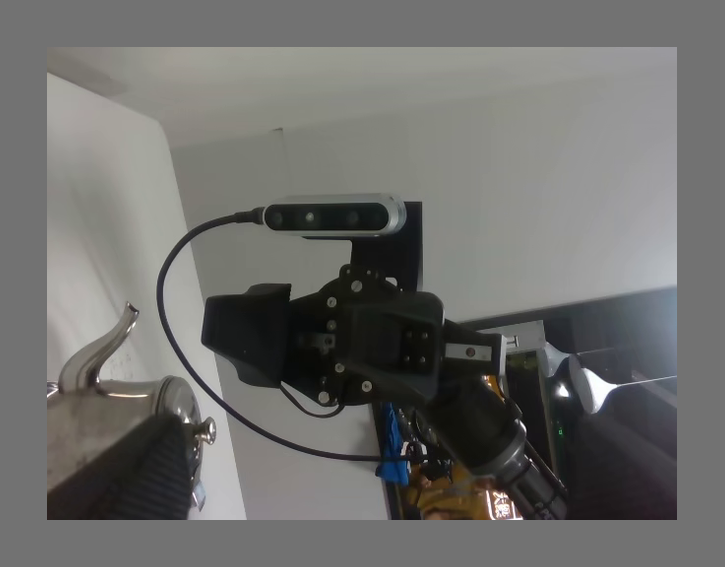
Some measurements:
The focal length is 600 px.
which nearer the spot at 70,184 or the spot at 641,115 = the spot at 70,184
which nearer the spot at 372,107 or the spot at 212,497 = the spot at 212,497
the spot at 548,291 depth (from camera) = 0.893 meters
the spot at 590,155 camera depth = 0.858 meters
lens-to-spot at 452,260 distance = 0.876 meters
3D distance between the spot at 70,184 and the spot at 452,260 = 0.561 meters
